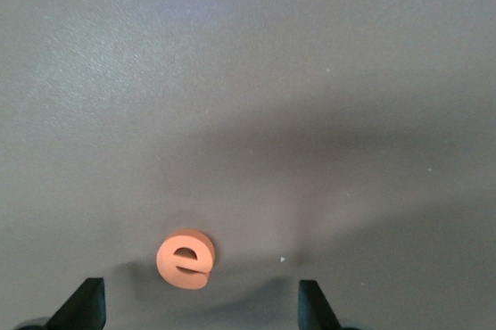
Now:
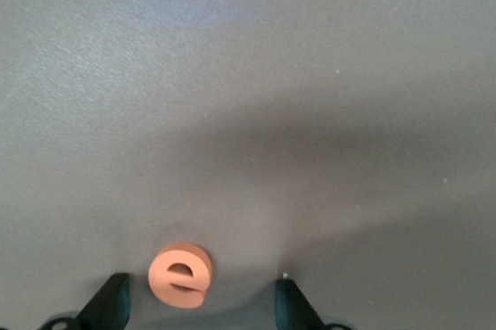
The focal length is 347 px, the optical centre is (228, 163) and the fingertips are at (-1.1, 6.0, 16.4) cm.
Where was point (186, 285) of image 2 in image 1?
[191, 268]
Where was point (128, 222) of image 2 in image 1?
[137, 210]
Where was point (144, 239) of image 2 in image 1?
[151, 226]
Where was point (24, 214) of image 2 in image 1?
[43, 204]
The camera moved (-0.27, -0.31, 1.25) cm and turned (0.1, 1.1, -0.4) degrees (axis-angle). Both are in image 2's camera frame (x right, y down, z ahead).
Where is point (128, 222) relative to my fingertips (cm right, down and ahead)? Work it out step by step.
Same point in image 1: (137, 210)
Lens distortion: small
Corrected for the turn = (137, 210) rotated by (-0.1, -1.1, 0.4) degrees = (129, 210)
Disparity in y = 210 - 222 = -12 px
Pixels from centre = 210 - 163 = 47 px
Depth = (focal length * move down - pixels from centre * move ahead) / disparity = (347 * (-0.31) - 47 * 1.25) / (-12) = (-107.57 - 58.75) / (-12) = -166.32 / (-12) = 13.9 cm
Right of the camera = (x - centre x) * depth / focal length = (128 - 228) * 13.9 / 347 = -4.0 cm
Down from the camera = (y - centre y) * depth / focal length = (222 - 163) * 13.9 / 347 = 2.4 cm
From the fingertips = (right, down, depth) - fingertips = (-4.0, 2.4, 13.9) - (-1.1, 6.0, 16.4) = (-2.9, -3.6, -2.5) cm
Between the fingers? no
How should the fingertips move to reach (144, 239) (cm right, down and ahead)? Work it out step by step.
Same point in image 1: (151, 226)
Lens distortion: small
Corrected for the turn = (151, 226) rotated by (-0.1, -1.1, 0.4) degrees = (144, 226)
Disparity in y = 226 - 239 = -13 px
Pixels from centre = 226 - 163 = 63 px
Depth = (focal length * move down - pixels from centre * move ahead) / disparity = (347 * (-0.31) - 63 * 1.25) / (-13) = (-107.57 - 78.75) / (-13) = -186.32 / (-13) = 14.3 cm
Right of the camera = (x - centre x) * depth / focal length = (144 - 228) * 14.3 / 347 = -3.5 cm
Down from the camera = (y - centre y) * depth / focal length = (239 - 163) * 14.3 / 347 = 3.1 cm
From the fingertips = (right, down, depth) - fingertips = (-3.5, 3.1, 14.3) - (-1.1, 6.0, 16.4) = (-2.4, -2.9, -2.1) cm
Between the fingers? no
